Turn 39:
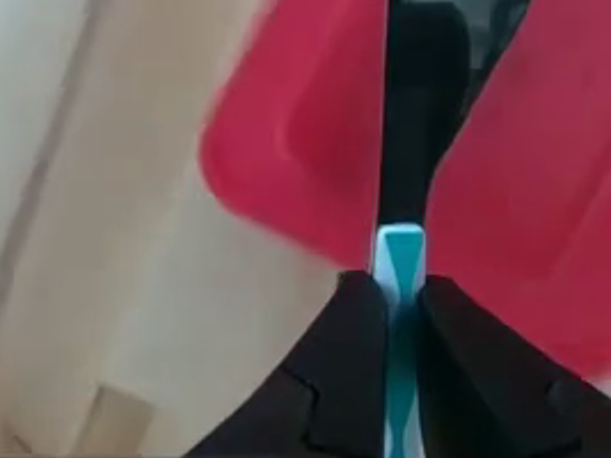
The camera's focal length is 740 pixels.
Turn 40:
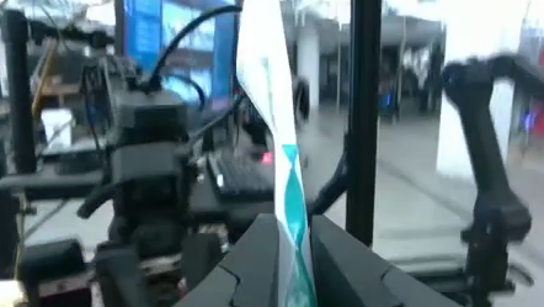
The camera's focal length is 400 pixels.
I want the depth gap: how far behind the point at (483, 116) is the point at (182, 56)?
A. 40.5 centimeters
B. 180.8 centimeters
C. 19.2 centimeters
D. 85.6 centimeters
A
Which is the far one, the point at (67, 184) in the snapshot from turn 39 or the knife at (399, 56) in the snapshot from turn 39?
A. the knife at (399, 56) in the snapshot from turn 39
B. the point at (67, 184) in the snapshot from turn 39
B
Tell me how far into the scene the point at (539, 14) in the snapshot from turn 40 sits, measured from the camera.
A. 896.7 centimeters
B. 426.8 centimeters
B
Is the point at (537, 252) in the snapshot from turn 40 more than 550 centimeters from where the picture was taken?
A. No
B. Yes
A
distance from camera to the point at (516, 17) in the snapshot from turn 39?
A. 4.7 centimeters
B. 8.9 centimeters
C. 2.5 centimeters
B
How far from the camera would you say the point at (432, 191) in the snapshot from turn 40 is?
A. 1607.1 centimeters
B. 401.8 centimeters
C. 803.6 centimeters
B
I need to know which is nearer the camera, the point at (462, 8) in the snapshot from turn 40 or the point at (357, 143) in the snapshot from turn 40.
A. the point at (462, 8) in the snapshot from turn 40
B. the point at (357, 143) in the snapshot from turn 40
B
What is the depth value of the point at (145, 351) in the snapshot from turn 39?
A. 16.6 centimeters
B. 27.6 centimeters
B
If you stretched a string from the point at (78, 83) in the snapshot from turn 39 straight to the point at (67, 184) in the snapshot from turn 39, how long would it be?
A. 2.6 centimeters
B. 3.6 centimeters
B
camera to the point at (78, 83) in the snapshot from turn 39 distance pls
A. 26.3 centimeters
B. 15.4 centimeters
A
